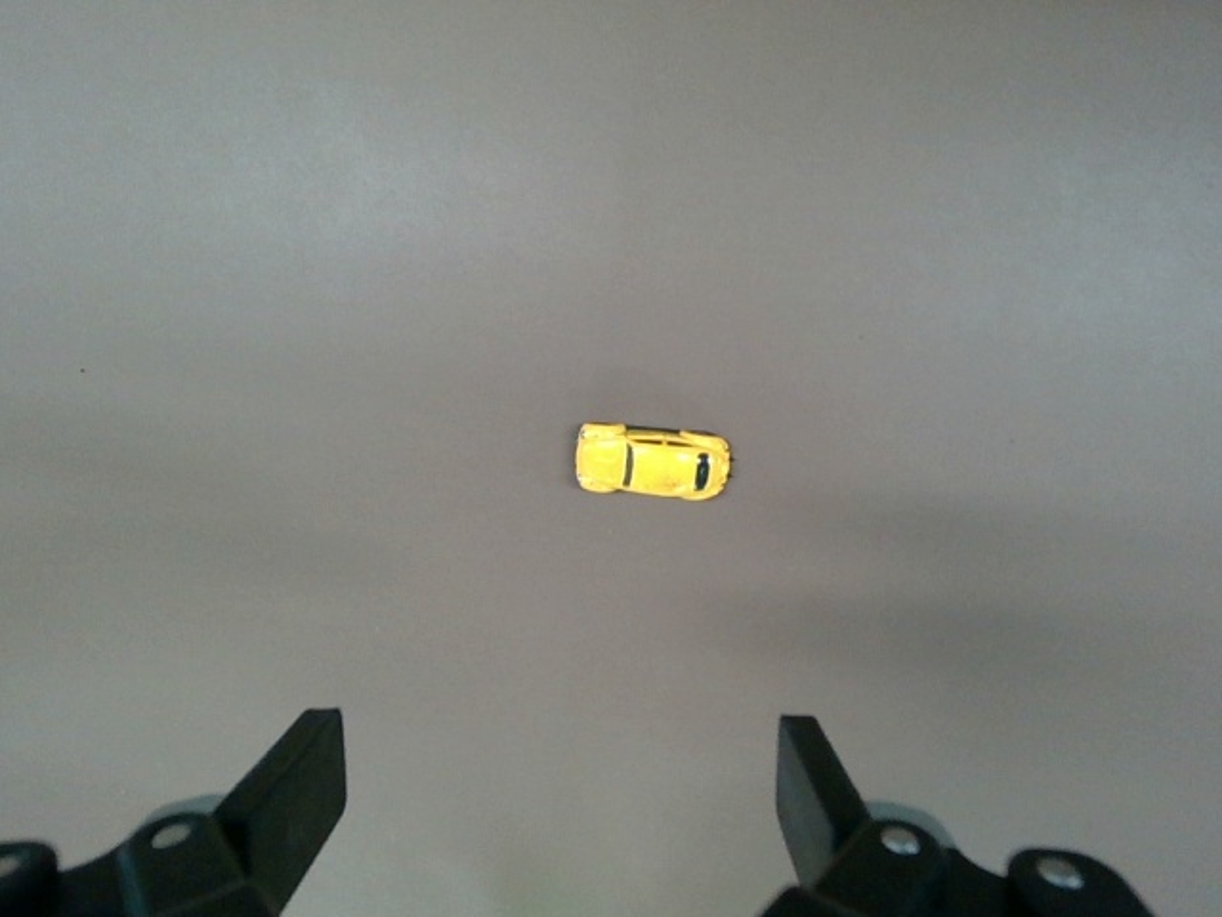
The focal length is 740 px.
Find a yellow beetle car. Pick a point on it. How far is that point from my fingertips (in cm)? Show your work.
Where the fingertips would meet: pixel (567, 730), depth ~ 16.4 cm
Yellow beetle car: pixel (638, 459), depth ~ 49.4 cm
Ahead = object depth - fingertip depth = 49.4 - 16.4 = 33.0 cm
Right of the fingertips ~ 2.6 cm
Down from the fingertips ~ -6.1 cm
Distance = sqrt(ahead**2 + right**2 + down**2) = sqrt(33.0**2 + 2.6**2 + (-6.1)**2) = 33.7 cm
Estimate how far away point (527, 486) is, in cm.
53.8
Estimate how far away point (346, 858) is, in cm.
61.1
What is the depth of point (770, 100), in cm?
47.5
